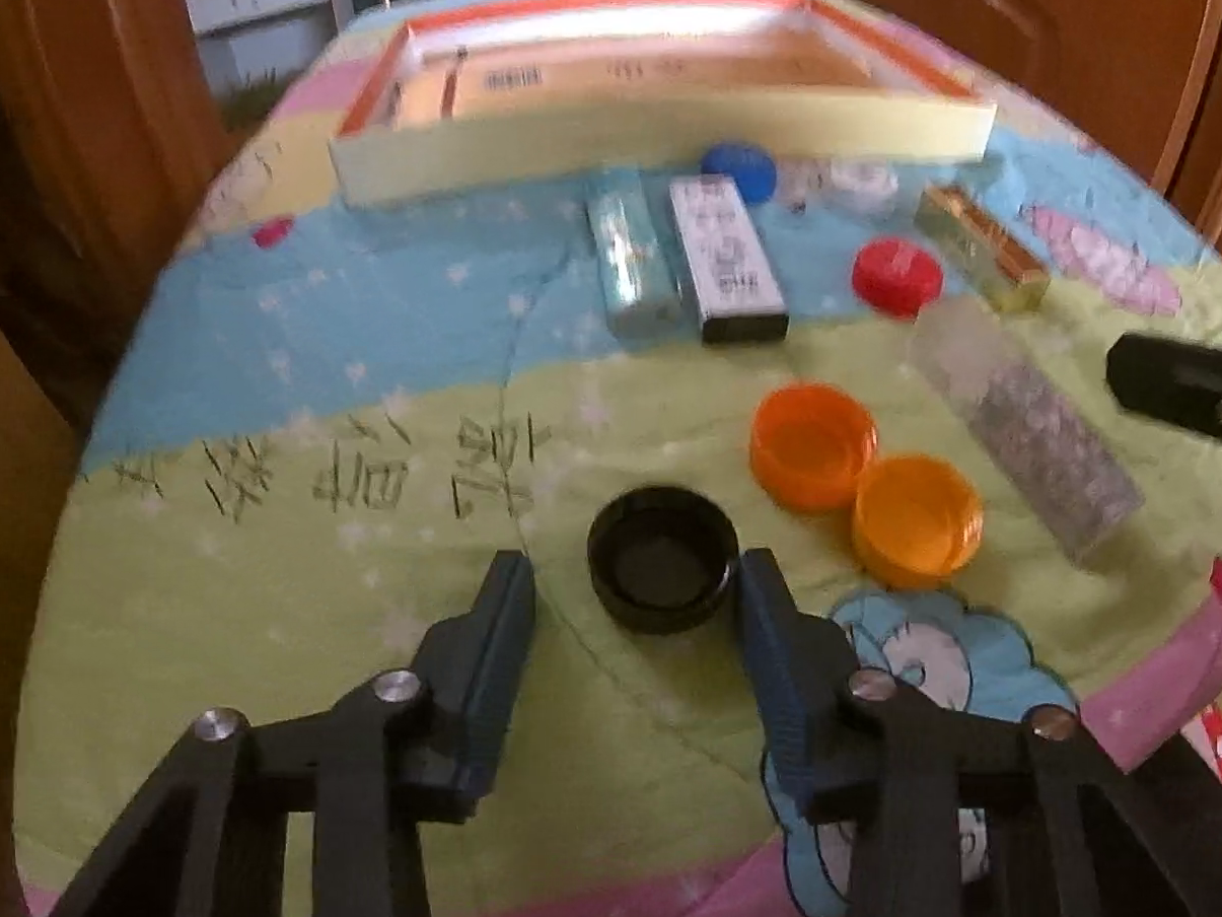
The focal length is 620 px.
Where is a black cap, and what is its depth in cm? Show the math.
Position in the image: (662, 550)
Edge pixels: (588, 559), (736, 559)
Size in pixels = 736 - 588 = 148 px
Actual size ≈ 2.9 cm
Depth = focal length · actual size / size in pixels = 620 · 2.9 / 148 = 12.1 cm
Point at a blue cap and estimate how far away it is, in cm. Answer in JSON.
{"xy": [752, 170], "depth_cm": 22.3}
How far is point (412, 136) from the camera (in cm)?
21.1
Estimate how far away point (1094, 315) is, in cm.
18.6
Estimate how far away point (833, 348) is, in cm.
17.4
